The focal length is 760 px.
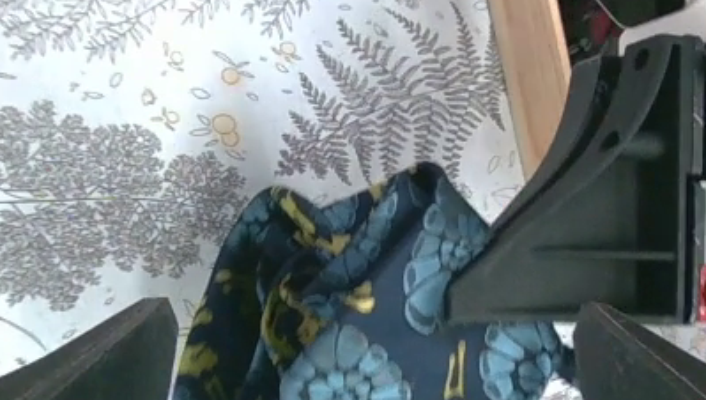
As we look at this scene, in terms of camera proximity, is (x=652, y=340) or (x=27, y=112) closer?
(x=652, y=340)

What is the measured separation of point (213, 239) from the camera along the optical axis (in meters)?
0.364

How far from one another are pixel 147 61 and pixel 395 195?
165mm

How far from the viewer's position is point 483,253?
25.1cm

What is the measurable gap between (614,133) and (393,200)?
0.080 m

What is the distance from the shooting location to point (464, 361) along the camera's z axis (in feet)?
0.807

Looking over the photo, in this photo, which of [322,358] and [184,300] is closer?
[322,358]

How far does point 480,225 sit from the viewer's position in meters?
0.252

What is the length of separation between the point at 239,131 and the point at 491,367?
0.601 feet

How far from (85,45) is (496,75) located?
0.730 feet

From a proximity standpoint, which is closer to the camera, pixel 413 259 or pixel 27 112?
pixel 413 259

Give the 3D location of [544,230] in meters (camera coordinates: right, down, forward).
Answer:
(0.065, 0.011, 0.254)

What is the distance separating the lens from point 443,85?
42.4 cm

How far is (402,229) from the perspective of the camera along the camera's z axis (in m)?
0.247

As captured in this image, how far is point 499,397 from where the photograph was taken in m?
0.248

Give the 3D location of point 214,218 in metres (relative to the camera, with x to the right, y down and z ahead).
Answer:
(-0.065, 0.009, 0.365)

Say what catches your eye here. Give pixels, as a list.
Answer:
- tie [353, 383]

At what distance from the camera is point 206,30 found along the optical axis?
0.371 metres
